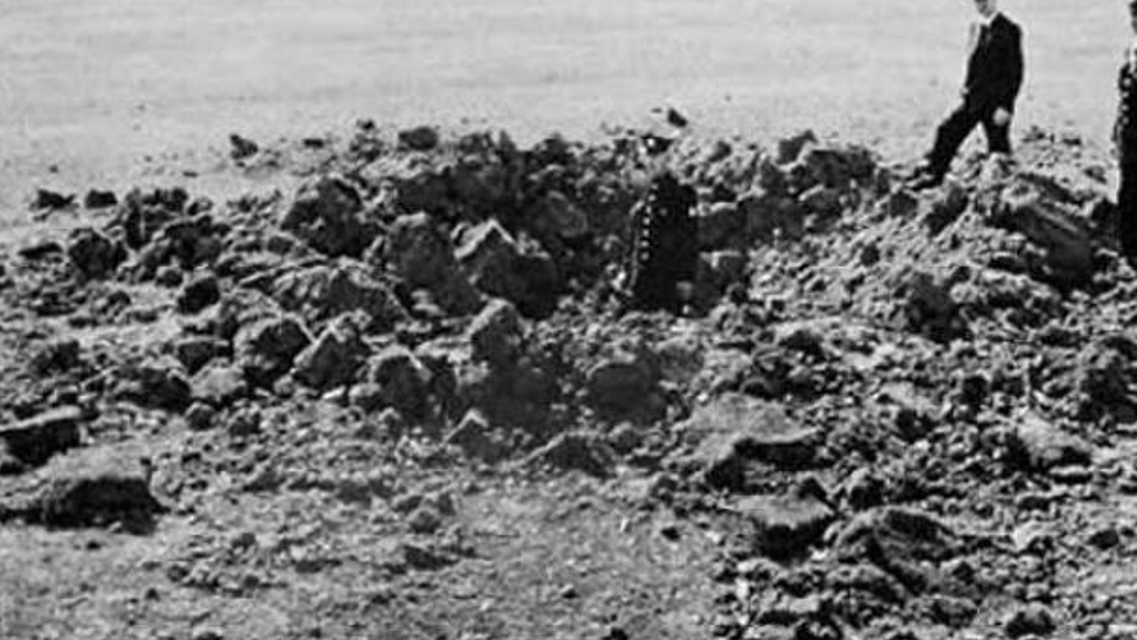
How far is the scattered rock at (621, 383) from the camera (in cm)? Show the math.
Endpoints: (585, 386), (657, 386)
Actual span ≈ 34.1 cm
Apparent span = 657 - 585 = 72 px
Focal length ≈ 1760 px
Distance from the camera = focal length × actual span / apparent span = 1760 × 34.1 / 72 = 833.6 cm
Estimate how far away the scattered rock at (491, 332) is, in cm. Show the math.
Endpoints: (496, 299), (496, 365)
Actual span ≈ 32.1 cm
Apparent span = 365 - 299 = 66 px
Distance from the camera = focal length × actual span / apparent span = 1760 × 32.1 / 66 = 856.0 cm
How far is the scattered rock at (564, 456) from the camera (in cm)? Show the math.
Endpoints: (530, 451), (613, 466)
Actual span ≈ 37.9 cm
Apparent span = √((613 - 530)² + (466 - 451)²) = 84 px
Distance from the camera = focal length × actual span / apparent span = 1760 × 37.9 / 84 = 794.1 cm
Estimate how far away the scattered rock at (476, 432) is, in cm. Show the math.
Endpoints: (455, 422), (497, 458)
Actual span ≈ 24.9 cm
Apparent span = √((497 - 455)² + (458 - 422)²) = 55 px
Distance from the camera = focal length × actual span / apparent span = 1760 × 24.9 / 55 = 796.8 cm
